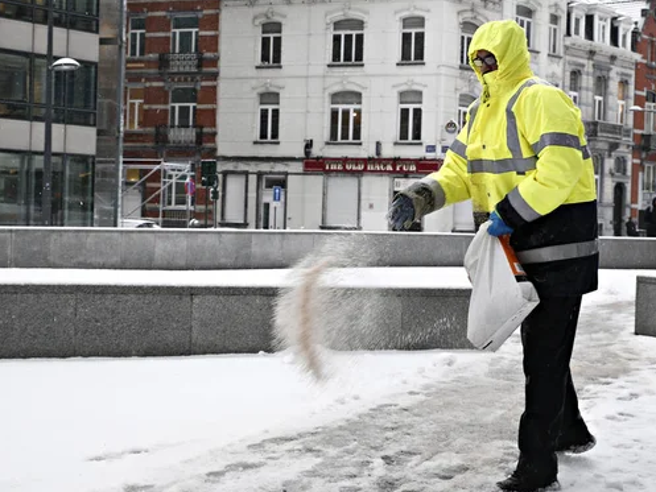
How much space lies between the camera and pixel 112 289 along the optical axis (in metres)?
8.16

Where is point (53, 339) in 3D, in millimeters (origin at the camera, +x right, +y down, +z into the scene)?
(-2129, 727, 8086)

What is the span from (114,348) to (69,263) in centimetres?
1123

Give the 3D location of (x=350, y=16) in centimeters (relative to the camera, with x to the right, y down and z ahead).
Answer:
(91, -930, 4236)

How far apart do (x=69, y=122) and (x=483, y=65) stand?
3170cm

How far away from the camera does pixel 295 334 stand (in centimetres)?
732

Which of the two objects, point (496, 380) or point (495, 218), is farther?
point (496, 380)

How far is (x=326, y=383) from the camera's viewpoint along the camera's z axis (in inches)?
293

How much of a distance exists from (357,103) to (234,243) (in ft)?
75.2

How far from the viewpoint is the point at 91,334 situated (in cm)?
819

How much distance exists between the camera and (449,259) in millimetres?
23233

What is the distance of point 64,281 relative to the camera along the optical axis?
8.17m

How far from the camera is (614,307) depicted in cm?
1359

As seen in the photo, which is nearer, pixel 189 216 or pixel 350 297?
pixel 350 297

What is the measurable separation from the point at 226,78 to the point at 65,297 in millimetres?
37278

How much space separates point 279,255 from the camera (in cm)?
2142

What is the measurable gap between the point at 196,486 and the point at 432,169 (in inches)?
1480

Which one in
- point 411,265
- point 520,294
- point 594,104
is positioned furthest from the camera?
point 594,104

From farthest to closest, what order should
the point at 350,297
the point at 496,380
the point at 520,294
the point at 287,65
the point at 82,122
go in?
1. the point at 287,65
2. the point at 82,122
3. the point at 350,297
4. the point at 496,380
5. the point at 520,294

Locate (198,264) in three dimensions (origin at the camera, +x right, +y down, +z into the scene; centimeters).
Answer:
(-251, 36, 2023)

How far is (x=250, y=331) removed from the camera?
8.54 meters

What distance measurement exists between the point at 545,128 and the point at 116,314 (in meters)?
4.69

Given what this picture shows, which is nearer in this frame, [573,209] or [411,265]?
[573,209]
